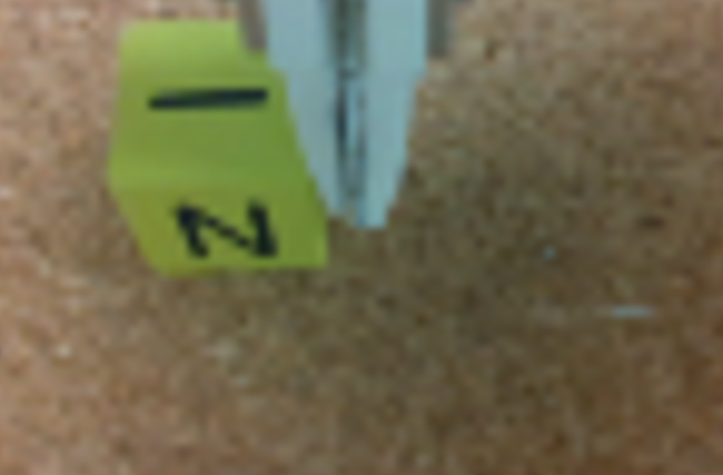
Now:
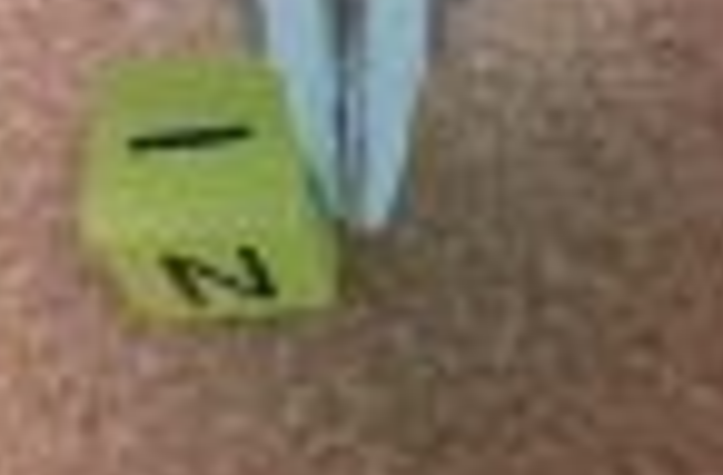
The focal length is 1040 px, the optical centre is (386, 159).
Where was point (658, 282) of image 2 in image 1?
[55, 188]
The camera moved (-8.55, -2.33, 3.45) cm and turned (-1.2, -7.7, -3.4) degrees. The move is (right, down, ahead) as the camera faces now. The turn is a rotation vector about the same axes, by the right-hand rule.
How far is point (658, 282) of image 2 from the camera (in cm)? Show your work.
Same point in image 1: (55, 188)
Lens distortion: small
Corrected for the turn = (55, 188) rotated by (1.2, 7.7, 3.4) degrees = (203, 151)
Disparity in x = 203 - 658 = -455 px
Pixels from centre = 203 - 386 = -183 px
Depth = (focal length * move right - pixels from centre * move ahead) / disparity = (1040 * (-8.55) - (-183) * 3.45) / (-455) = (-8892 - (-631.35)) / (-455) = -8260.65 / (-455) = 18.2 cm
